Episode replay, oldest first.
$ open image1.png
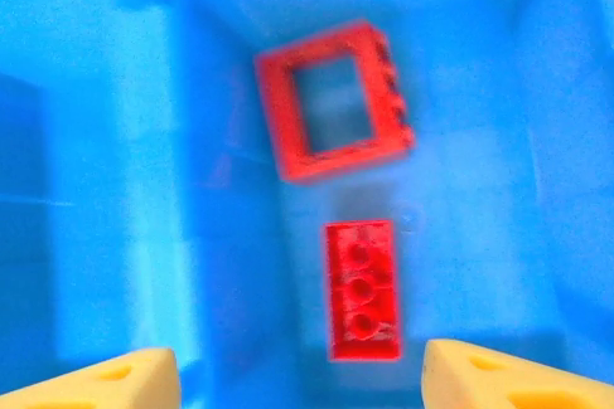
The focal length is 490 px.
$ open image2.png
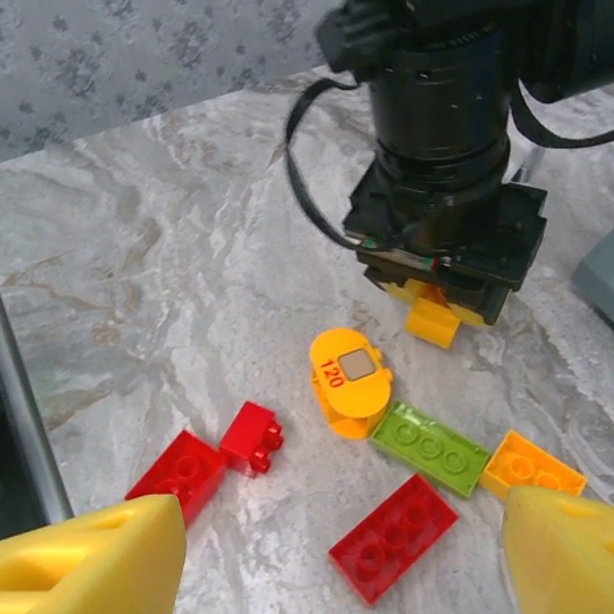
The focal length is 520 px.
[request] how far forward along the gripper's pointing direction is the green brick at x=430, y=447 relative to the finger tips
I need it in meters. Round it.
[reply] 0.17 m or so.
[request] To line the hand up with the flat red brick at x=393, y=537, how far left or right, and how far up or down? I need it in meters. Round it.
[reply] 0.03 m to the right and 0.14 m down should do it.
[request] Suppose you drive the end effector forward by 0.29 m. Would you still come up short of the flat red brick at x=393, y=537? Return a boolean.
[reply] false
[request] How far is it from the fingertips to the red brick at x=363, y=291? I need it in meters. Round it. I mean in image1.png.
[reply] The red brick at x=363, y=291 is 0.15 m away.
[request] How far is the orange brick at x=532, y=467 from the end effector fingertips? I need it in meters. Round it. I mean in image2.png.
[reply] Around 0.23 m, I'd say.
